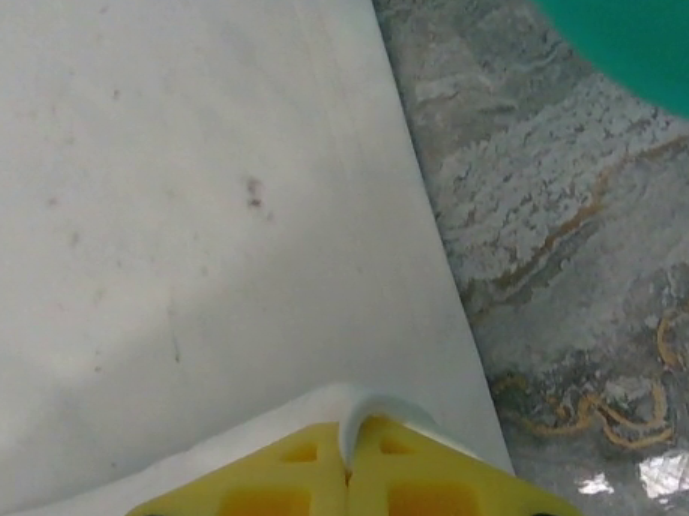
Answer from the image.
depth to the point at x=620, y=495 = 16.5 cm.
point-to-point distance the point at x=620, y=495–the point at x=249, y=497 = 13.3 cm.
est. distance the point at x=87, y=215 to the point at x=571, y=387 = 15.7 cm.
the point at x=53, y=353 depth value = 20.4 cm.
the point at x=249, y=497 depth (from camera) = 7.3 cm.
